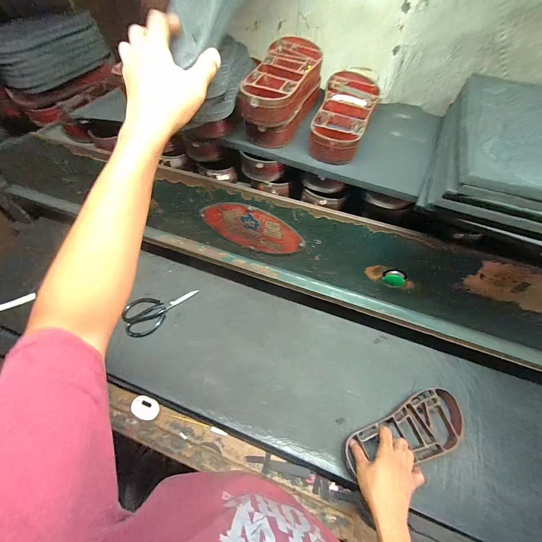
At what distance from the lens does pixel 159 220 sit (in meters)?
0.66

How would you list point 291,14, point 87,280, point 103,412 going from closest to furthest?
point 103,412
point 87,280
point 291,14

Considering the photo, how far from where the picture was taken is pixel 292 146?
0.45 metres

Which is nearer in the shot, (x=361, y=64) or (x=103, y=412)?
(x=103, y=412)

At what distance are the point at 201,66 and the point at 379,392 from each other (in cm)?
66.9

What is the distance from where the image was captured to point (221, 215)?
1.834ft

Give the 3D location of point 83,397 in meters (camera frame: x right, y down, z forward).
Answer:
(-0.163, 0.110, 0.224)

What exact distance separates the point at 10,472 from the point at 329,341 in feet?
1.86

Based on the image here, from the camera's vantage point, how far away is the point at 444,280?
48.0 cm

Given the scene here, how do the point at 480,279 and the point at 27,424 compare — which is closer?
the point at 27,424

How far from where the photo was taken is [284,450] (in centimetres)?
50.8

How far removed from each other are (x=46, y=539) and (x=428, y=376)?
0.67 meters

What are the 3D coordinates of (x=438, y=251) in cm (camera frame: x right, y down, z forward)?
(29.4, -3.3, 45.1)

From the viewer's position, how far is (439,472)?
0.49 metres

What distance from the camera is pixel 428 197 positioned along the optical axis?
0.34 m

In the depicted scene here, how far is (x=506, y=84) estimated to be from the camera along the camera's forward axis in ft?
1.33

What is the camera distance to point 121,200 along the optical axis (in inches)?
11.50

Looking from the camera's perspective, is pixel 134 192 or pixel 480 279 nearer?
pixel 134 192

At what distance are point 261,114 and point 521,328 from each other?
2.016 ft

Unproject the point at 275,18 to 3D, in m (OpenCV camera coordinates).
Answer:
(0.022, -1.190, 1.213)

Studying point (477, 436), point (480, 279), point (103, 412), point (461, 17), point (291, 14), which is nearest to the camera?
point (103, 412)

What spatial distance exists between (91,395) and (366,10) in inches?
63.05

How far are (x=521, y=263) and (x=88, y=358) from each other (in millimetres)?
590
